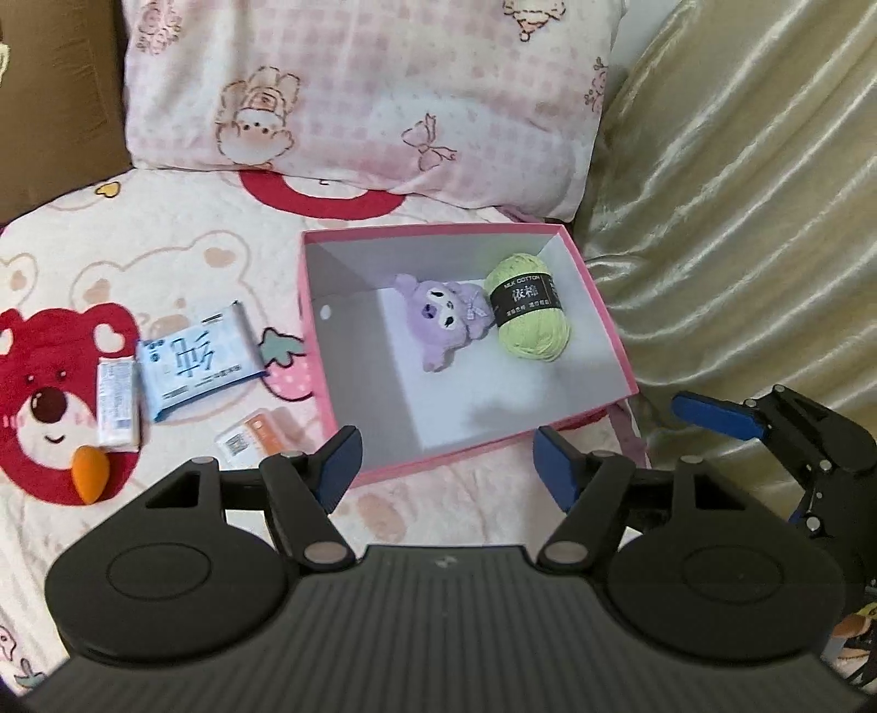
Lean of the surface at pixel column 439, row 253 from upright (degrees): 2
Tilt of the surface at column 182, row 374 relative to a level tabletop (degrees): 6
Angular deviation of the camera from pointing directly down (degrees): 29
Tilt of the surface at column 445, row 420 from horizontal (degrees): 2
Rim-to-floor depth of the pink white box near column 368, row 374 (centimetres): 10.0
